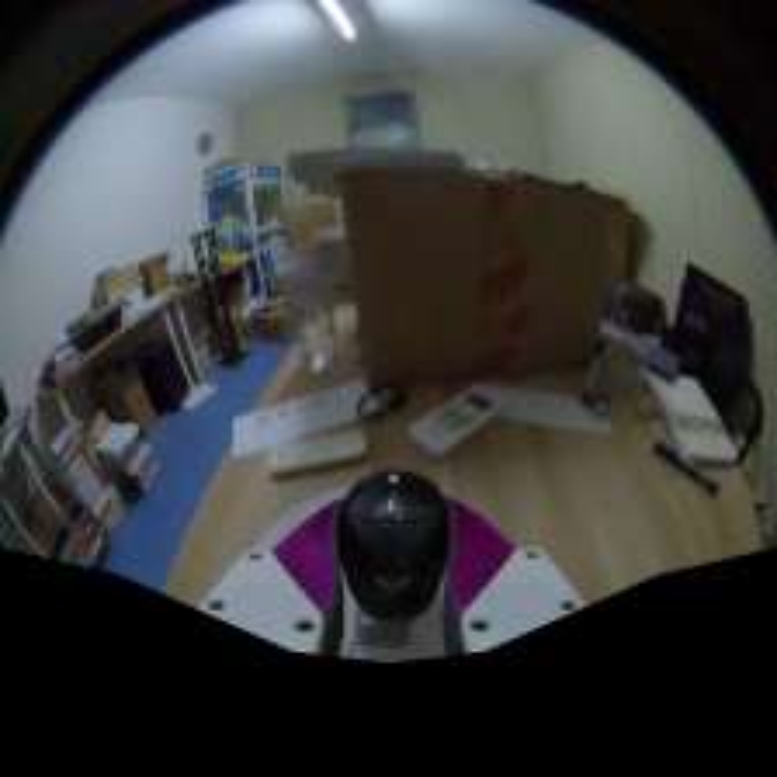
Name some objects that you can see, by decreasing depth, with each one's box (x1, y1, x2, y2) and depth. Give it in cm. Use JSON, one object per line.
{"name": "cardboard box", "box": [284, 201, 336, 246], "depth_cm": 265.1}
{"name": "cardboard box", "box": [253, 305, 295, 343], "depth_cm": 253.7}
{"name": "cardboard box", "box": [139, 253, 170, 298], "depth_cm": 167.6}
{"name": "glass cup", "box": [298, 302, 336, 375], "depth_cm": 50.8}
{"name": "white paper sheet", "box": [232, 382, 368, 458], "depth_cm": 43.5}
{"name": "white paper sheet", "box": [486, 385, 610, 434], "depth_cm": 38.6}
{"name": "white remote control", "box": [409, 385, 500, 458], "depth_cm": 37.2}
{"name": "cardboard box", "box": [340, 166, 628, 388], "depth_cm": 37.0}
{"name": "white remote control", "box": [267, 430, 368, 475], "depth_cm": 35.3}

